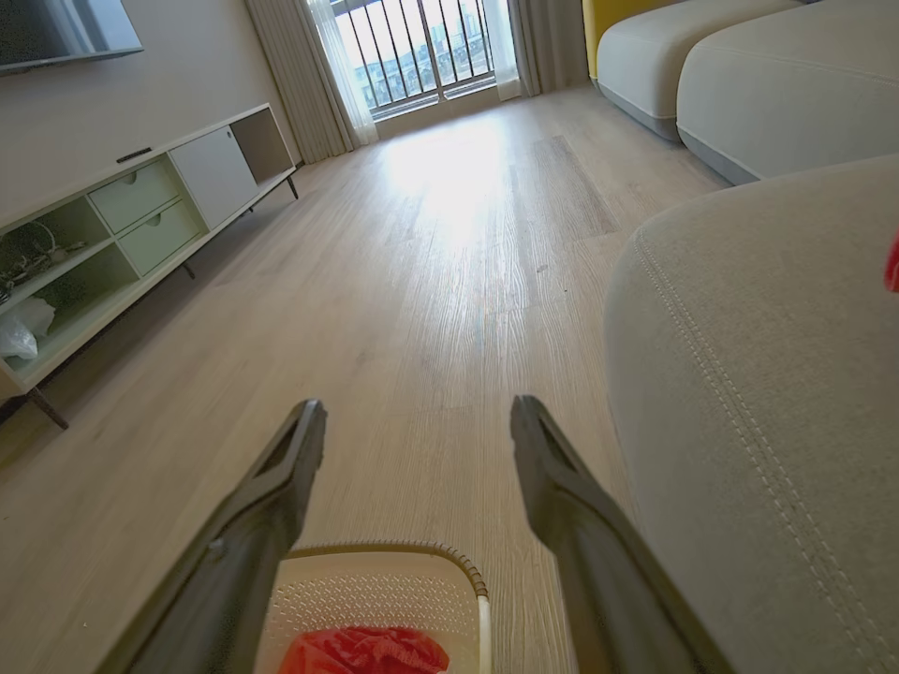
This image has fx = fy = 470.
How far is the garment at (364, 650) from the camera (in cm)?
49.4
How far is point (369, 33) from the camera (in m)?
3.18
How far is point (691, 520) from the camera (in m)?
0.30
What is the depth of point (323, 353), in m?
1.12
